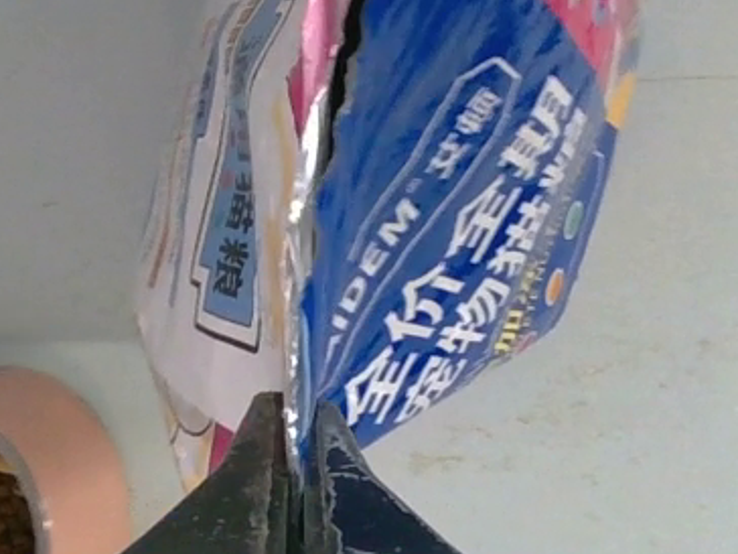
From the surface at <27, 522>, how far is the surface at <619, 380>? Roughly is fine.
Roughly 30 cm in a straight line.
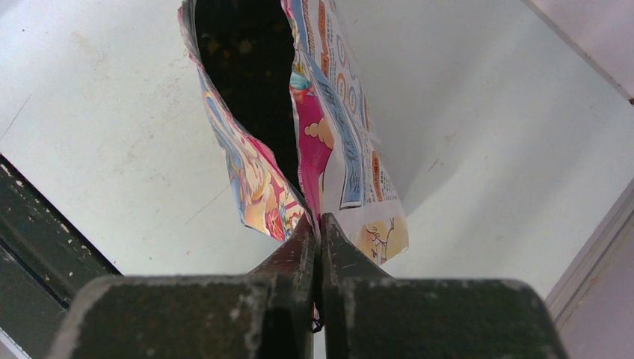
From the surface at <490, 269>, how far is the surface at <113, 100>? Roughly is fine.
Roughly 56 cm in a straight line.
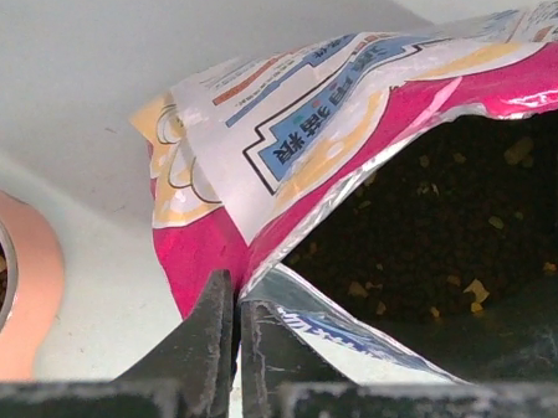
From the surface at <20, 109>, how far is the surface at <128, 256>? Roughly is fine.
Roughly 15 cm in a straight line.
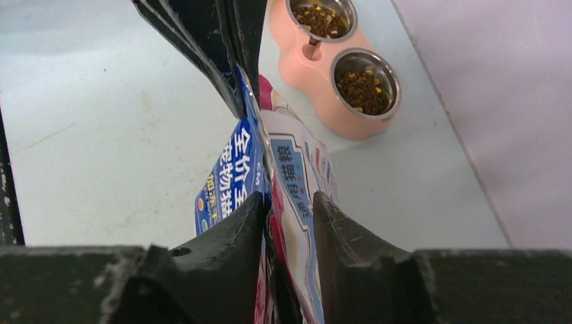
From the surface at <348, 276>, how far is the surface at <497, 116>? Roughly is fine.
Roughly 59 cm in a straight line.
